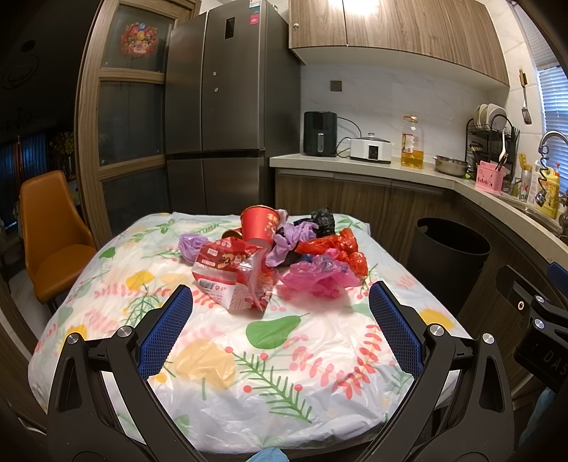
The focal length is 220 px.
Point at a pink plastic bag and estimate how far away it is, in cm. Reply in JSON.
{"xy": [318, 277], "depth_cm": 29.4}
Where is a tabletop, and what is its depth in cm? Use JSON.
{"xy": [284, 373], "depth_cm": 21.5}
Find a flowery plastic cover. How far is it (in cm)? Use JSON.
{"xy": [199, 359], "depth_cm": 21.5}
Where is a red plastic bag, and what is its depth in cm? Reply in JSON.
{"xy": [333, 246], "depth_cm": 40.1}
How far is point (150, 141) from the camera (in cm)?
117.8
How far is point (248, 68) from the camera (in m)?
0.84
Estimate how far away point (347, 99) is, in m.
1.32
